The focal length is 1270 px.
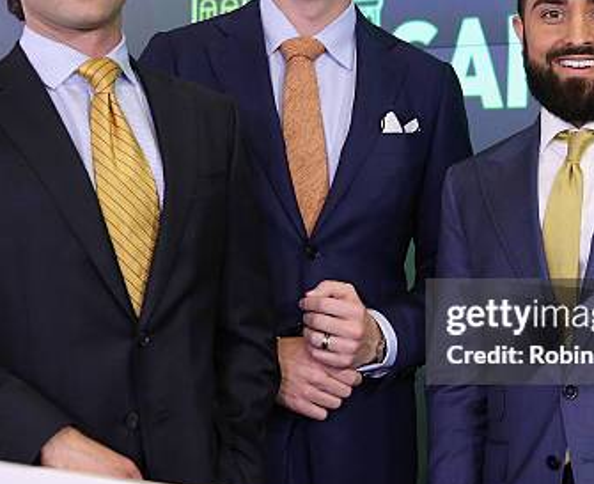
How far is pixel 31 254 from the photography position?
5.52 feet

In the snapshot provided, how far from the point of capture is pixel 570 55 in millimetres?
2048

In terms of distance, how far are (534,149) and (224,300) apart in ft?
2.00

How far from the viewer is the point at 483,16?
405 cm

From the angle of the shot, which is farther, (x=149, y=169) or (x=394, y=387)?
(x=394, y=387)

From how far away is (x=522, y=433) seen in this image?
2.00 m

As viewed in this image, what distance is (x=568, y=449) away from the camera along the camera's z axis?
195cm

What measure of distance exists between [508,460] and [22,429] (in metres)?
0.83

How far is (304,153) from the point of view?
225 centimetres

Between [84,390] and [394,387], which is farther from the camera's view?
[394,387]

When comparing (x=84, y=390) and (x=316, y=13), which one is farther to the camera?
(x=316, y=13)

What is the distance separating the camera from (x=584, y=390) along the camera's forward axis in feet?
6.41

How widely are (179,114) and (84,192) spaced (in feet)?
0.81

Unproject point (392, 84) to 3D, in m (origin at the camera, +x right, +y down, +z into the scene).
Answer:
(0.17, -0.29, 2.31)

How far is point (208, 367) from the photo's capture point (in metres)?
1.81

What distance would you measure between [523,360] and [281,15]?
0.79 meters

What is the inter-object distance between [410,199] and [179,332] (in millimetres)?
677

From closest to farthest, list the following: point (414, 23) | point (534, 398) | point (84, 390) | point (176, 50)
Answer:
1. point (84, 390)
2. point (534, 398)
3. point (176, 50)
4. point (414, 23)

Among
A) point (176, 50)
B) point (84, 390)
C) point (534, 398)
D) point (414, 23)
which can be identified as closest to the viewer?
point (84, 390)

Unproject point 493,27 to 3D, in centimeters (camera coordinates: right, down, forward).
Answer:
(63, -68, 403)

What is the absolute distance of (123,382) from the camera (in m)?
1.71

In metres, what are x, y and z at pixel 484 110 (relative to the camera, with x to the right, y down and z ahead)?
(0.60, -0.42, 4.01)

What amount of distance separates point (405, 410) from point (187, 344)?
0.69 metres
